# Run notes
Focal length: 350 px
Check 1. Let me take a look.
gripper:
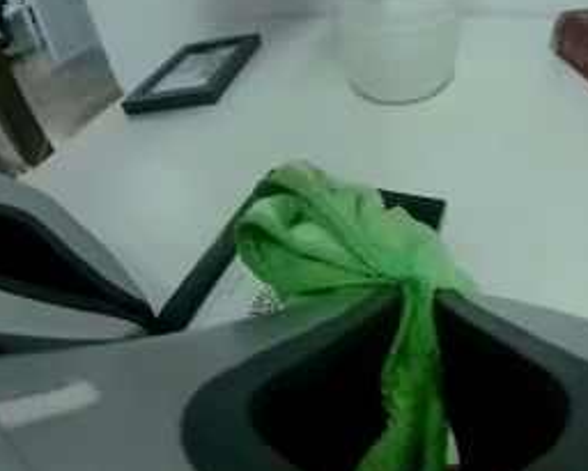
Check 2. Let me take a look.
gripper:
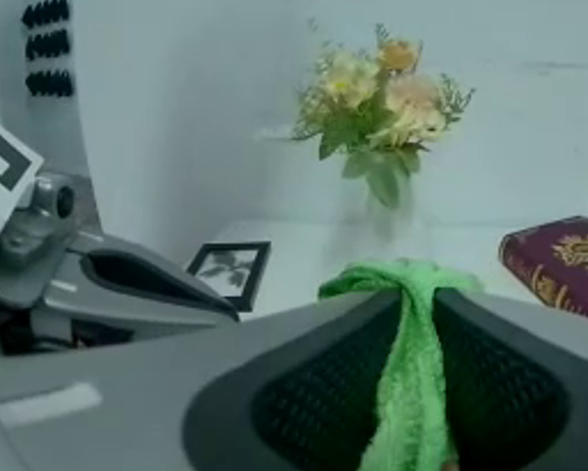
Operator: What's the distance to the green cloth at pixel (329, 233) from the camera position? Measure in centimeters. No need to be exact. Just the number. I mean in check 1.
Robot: 13
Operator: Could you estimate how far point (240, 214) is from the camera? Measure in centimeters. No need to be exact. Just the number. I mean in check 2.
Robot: 72
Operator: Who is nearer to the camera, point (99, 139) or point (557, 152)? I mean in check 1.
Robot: point (557, 152)
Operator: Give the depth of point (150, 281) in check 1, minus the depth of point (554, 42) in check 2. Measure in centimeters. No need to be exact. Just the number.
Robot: -16
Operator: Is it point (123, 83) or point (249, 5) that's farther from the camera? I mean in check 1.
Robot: point (123, 83)
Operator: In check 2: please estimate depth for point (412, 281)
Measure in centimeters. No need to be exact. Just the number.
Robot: 12
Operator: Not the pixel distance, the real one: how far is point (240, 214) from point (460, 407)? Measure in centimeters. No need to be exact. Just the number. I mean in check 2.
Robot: 65
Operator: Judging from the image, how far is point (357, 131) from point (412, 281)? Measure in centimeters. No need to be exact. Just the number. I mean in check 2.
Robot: 21
